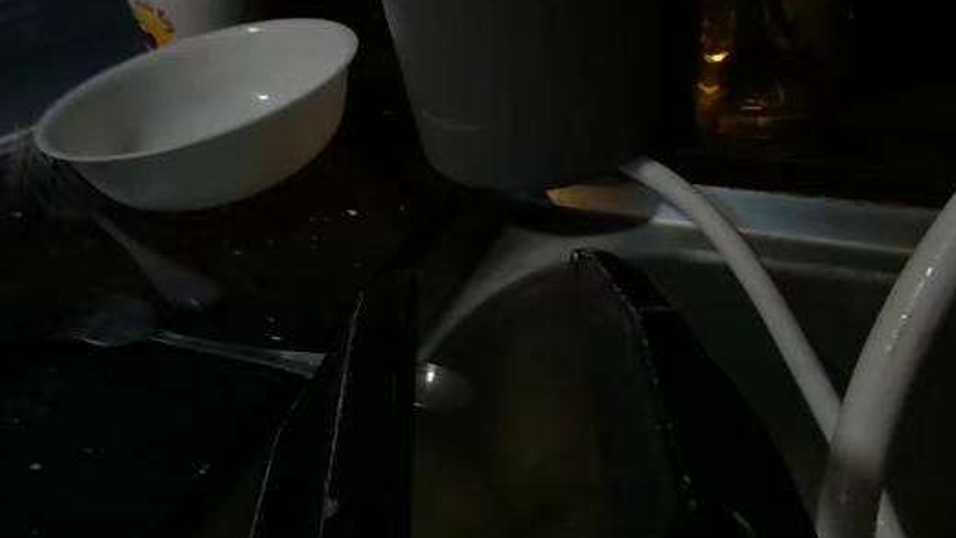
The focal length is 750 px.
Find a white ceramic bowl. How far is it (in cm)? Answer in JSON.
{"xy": [201, 105], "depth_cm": 41.1}
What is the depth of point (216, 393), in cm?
23.6
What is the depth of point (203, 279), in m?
0.293
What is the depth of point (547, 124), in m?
0.293
